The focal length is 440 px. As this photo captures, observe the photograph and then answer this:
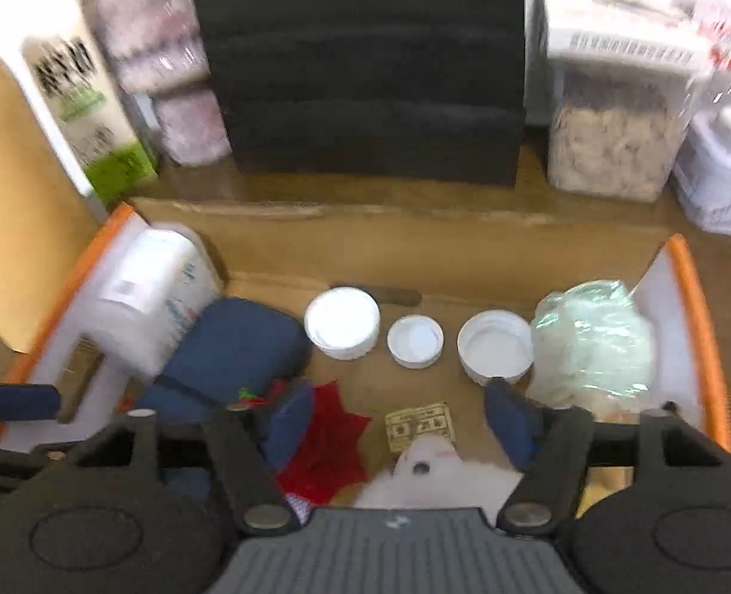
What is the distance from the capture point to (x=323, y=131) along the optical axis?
0.341 metres

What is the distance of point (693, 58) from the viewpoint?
0.167 metres

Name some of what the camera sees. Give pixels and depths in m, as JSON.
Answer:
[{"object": "shallow cardboard box", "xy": [700, 333], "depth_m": 0.143}]

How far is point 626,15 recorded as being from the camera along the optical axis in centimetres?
18.8

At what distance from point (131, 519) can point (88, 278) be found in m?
0.229

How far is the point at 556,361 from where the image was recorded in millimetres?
183

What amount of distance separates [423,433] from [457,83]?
0.735ft

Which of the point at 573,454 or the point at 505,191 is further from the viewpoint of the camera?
the point at 505,191

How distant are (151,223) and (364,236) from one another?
5.73 inches

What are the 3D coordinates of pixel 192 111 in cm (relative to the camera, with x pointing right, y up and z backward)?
(-16.5, 17.1, -37.0)

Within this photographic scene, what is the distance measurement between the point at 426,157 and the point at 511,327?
165 millimetres

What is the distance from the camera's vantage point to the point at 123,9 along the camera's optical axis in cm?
27.2

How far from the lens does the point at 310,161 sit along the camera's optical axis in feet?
1.202

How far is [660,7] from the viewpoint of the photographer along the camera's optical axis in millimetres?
201

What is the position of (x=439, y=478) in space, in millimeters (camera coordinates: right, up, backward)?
(26, -68, -155)

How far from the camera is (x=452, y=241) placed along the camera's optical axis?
0.223 m

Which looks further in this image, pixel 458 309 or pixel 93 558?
pixel 458 309

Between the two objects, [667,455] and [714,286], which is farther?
[714,286]
